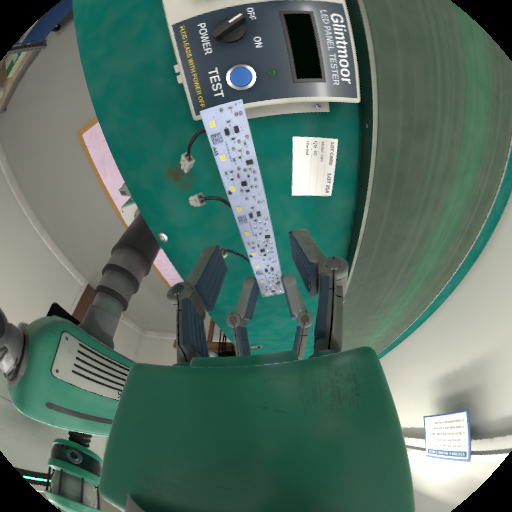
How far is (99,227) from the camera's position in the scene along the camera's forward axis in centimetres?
125.7

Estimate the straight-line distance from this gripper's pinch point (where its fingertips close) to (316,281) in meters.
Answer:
0.04

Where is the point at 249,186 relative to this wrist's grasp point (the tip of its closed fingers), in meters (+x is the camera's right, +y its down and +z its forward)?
(-0.005, -0.048, -0.004)

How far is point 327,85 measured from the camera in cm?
12.6

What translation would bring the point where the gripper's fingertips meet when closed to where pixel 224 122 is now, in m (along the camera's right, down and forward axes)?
(-0.018, -0.079, -0.035)

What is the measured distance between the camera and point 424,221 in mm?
256

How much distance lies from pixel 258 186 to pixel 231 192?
0.73 inches

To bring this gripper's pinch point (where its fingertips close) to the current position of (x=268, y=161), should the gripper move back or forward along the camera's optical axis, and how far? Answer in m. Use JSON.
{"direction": "forward", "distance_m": 0.115}

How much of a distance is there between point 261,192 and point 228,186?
0.074ft

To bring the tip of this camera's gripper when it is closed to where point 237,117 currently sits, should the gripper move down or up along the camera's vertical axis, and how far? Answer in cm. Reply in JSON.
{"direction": "up", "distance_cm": 8.1}

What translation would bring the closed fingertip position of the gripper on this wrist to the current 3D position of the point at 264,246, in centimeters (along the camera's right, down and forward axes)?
(0.7, -1.0, 3.4)

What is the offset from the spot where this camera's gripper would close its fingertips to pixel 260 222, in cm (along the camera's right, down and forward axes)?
(0.3, -2.7, 1.6)

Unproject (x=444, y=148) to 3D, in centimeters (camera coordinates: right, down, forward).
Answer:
(28.2, -16.1, 15.7)

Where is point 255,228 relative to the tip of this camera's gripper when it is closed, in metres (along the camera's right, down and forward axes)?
(-0.001, -0.023, 0.019)

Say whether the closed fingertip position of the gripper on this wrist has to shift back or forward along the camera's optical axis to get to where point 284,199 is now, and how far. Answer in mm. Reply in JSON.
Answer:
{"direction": "forward", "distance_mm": 157}

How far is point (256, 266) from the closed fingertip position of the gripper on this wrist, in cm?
4.9

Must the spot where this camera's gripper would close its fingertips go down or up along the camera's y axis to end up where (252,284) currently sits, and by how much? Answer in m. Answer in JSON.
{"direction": "down", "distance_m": 0.025}

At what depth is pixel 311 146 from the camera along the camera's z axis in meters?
0.22

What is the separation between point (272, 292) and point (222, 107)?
0.576ft

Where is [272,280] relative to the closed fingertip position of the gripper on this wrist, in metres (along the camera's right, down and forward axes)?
(0.016, 0.022, 0.066)
